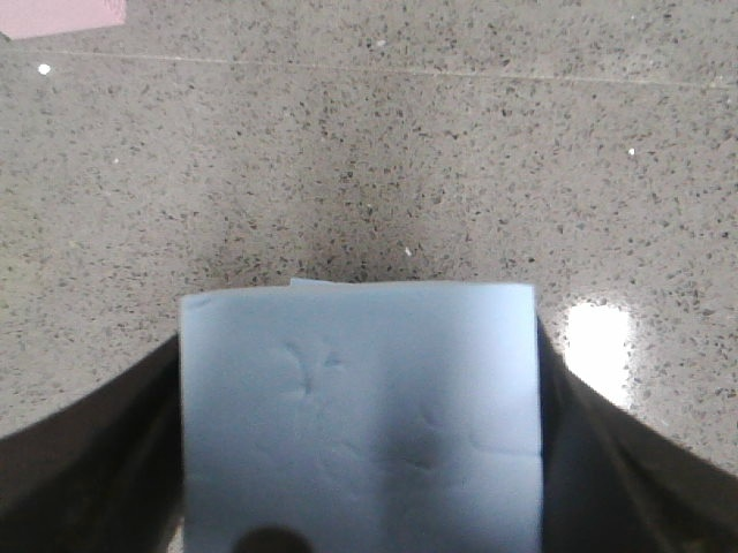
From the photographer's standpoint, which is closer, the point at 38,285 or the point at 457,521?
the point at 457,521

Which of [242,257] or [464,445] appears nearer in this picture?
[464,445]

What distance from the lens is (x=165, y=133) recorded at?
0.859ft

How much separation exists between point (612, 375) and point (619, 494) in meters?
0.149

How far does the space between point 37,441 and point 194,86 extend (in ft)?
0.726

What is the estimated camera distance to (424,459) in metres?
0.086

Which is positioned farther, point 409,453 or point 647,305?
point 647,305

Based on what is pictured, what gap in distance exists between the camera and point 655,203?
8.64 inches

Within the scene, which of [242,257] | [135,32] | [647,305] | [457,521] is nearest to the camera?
[457,521]

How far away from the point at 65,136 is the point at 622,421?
0.897 feet

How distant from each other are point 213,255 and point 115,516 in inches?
6.88

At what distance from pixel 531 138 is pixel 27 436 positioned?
20.6 centimetres

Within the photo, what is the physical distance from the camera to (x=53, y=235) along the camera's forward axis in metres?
0.262

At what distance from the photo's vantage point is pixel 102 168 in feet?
0.867

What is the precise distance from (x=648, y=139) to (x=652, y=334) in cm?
7.6

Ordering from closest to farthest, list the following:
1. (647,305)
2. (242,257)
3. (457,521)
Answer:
1. (457,521)
2. (647,305)
3. (242,257)

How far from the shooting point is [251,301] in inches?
3.51

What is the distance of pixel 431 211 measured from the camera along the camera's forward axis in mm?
234

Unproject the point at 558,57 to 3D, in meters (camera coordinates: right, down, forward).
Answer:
(0.078, -0.081, 0.237)

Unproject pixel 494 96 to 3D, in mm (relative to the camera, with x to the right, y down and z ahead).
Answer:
(52, -65, 238)

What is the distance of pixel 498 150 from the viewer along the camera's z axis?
23.4cm

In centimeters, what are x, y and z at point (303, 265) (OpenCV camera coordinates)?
(-2.8, 0.6, 23.9)

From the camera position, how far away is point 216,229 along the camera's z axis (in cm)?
24.9
